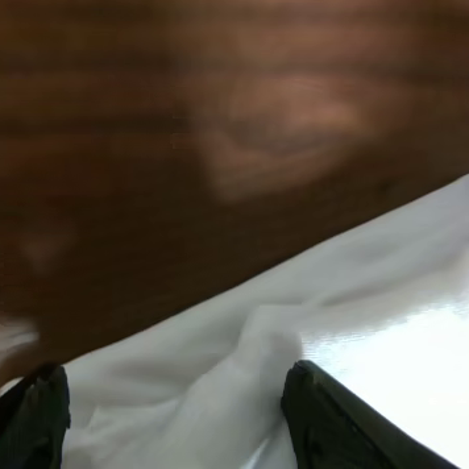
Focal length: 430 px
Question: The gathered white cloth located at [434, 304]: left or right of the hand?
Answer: Right.

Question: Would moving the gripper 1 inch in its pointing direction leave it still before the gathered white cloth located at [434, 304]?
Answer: Yes.

